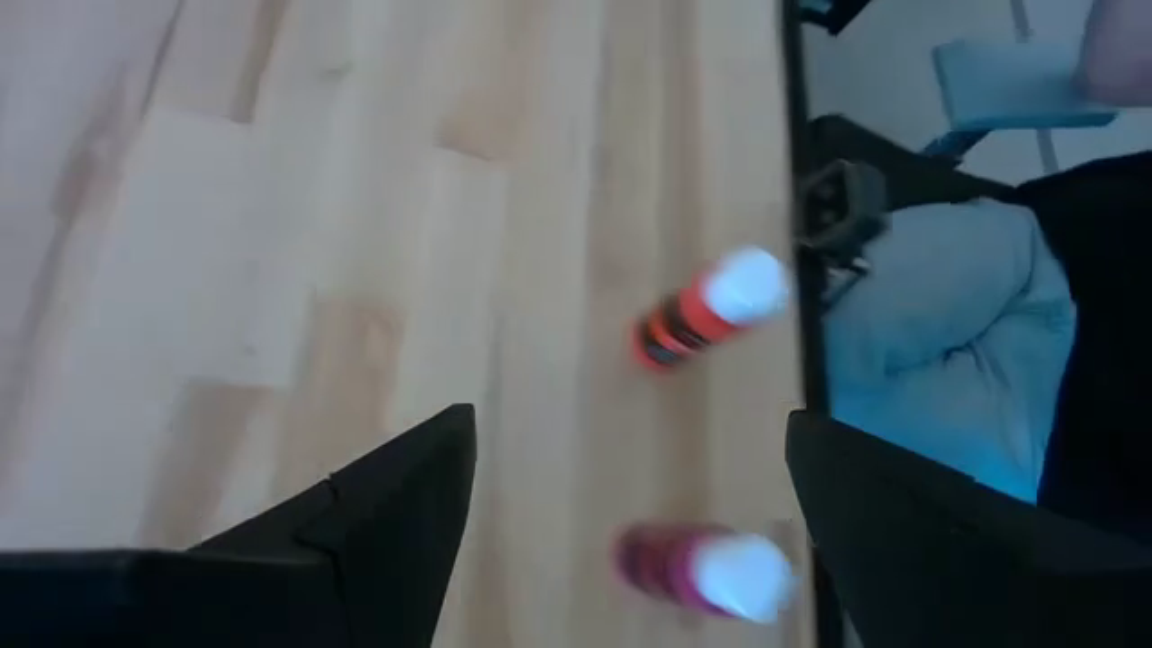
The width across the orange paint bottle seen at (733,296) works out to 3cm.
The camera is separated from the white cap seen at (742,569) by 20cm.
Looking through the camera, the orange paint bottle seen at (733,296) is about 24cm away.
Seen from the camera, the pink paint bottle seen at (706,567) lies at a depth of 21cm.
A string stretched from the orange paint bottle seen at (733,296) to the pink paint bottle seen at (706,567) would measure 10cm.
